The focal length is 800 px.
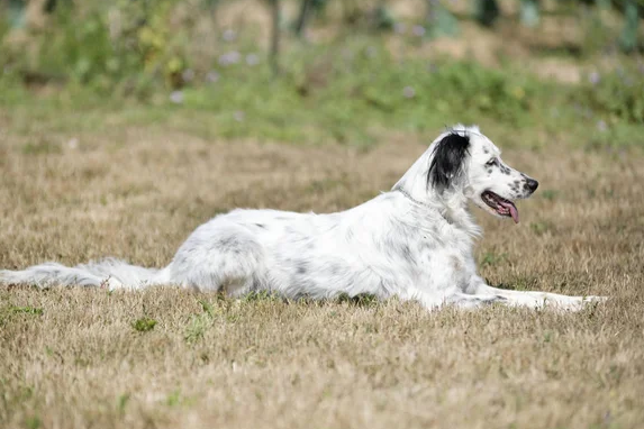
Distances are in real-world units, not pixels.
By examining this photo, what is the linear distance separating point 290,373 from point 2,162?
23.8 feet

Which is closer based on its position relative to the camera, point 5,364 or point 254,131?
point 5,364

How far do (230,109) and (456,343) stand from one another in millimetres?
10346

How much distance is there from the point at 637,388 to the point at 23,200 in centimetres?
705

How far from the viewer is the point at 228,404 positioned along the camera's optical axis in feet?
12.5

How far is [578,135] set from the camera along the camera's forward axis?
1328 centimetres

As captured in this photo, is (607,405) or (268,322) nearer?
(607,405)

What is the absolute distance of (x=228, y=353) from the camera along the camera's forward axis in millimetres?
4620

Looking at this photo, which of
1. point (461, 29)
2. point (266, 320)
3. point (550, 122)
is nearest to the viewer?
point (266, 320)

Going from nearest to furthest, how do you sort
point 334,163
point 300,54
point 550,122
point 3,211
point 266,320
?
point 266,320, point 3,211, point 334,163, point 550,122, point 300,54

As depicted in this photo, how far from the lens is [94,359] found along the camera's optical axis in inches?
178

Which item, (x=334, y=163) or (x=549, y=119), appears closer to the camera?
(x=334, y=163)

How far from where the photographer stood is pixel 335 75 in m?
16.2

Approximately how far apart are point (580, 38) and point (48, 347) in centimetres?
2232

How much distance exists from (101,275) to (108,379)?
2256 mm

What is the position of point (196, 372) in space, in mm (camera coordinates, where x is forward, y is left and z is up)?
(4311, 680, -853)

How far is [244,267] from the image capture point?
586cm

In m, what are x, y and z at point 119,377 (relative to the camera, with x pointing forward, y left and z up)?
(4.16, 1.06, -0.85)

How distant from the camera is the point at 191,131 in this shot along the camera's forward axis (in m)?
12.7

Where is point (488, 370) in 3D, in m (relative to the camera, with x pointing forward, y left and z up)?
(4.26, -0.89, -0.83)

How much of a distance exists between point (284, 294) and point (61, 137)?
666 centimetres

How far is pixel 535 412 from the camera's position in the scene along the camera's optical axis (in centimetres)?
364

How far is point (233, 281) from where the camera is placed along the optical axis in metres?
5.91
